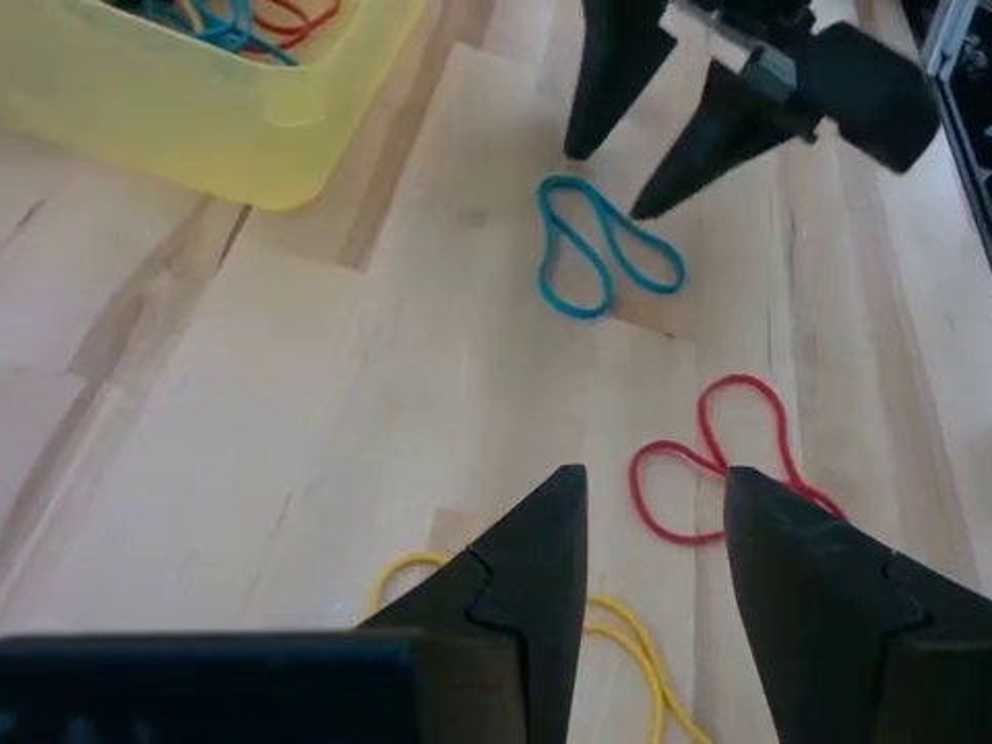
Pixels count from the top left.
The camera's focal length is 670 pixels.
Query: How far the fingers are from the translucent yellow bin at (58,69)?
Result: Estimated at 21.9 cm.
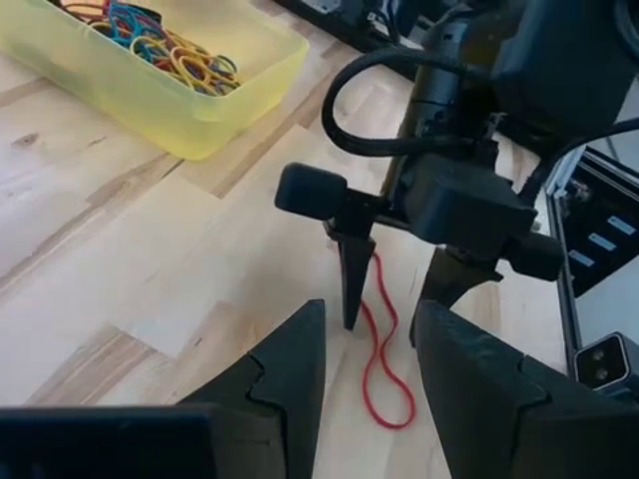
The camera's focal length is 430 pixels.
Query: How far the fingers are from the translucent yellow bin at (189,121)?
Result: Estimated at 25.6 cm.
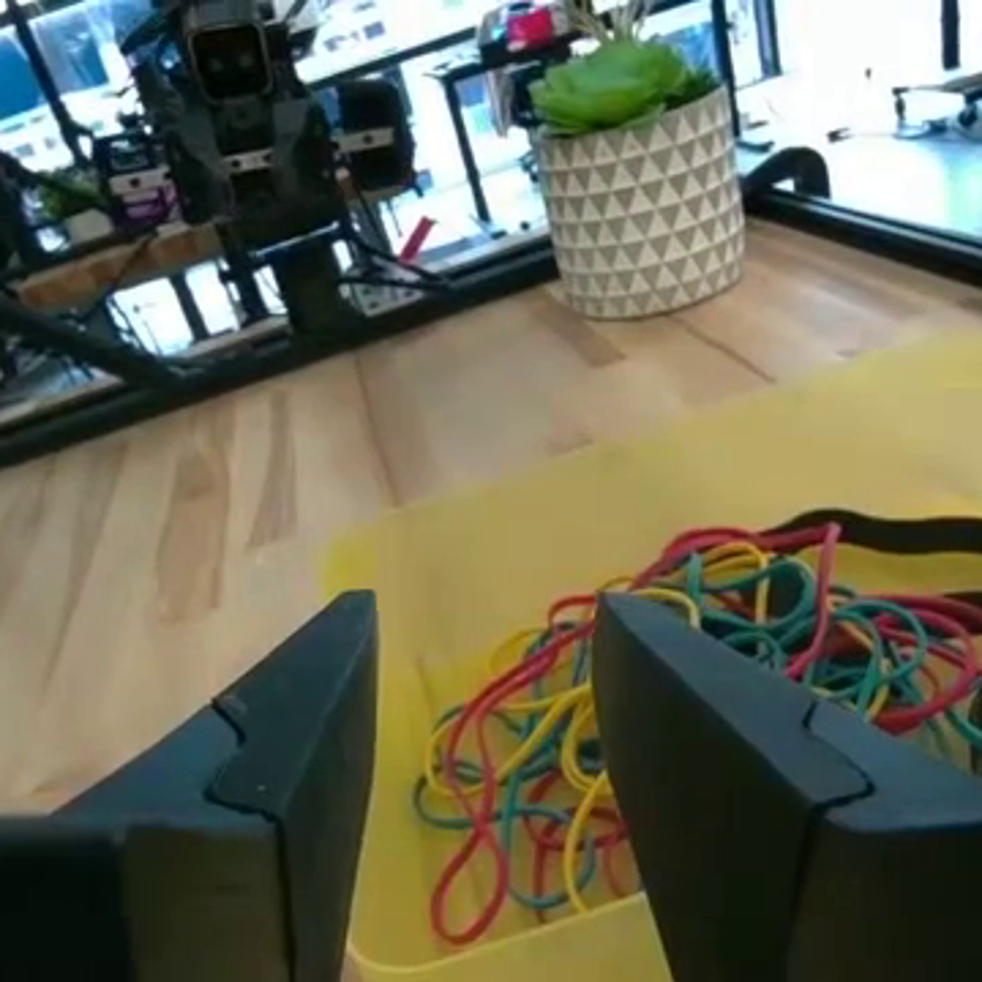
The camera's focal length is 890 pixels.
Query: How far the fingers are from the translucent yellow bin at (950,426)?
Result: Estimated at 30.3 cm.
